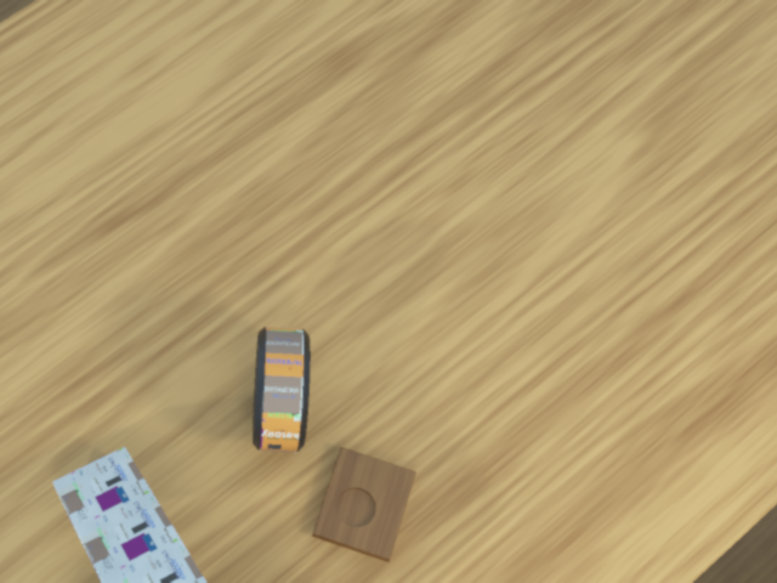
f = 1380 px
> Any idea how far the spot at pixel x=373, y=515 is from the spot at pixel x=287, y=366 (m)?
0.13
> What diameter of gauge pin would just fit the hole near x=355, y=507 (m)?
0.03
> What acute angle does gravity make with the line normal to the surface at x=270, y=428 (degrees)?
56
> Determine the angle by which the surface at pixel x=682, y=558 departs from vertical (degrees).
90
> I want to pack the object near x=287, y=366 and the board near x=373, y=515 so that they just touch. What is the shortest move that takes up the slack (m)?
0.03
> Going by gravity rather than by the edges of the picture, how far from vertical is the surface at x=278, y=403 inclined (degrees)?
59
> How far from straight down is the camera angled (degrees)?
23
